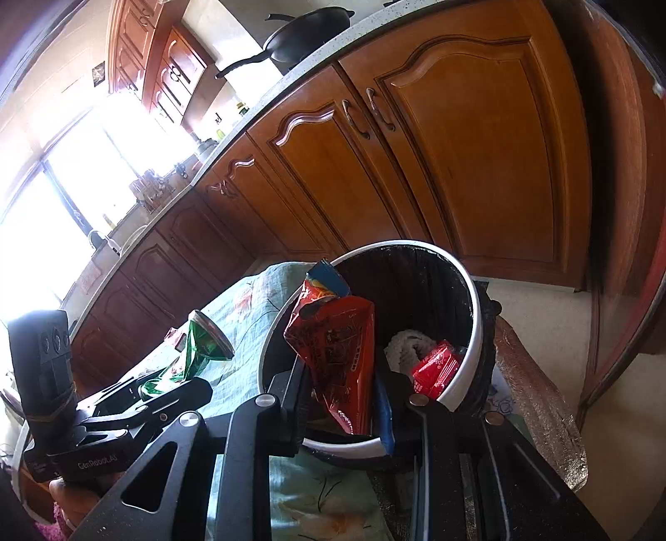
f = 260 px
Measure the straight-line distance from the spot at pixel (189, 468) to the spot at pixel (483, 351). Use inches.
It comes to 7 inches.
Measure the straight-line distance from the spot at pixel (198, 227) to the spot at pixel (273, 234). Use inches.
It comes to 24 inches.
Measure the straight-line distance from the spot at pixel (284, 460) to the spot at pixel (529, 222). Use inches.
It comes to 25 inches.
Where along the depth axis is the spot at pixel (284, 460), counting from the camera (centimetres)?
Estimated at 17 centimetres.
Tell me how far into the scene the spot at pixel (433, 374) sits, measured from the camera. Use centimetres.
Estimated at 20 centimetres.
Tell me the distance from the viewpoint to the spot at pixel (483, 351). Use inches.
I'd say 6 inches.
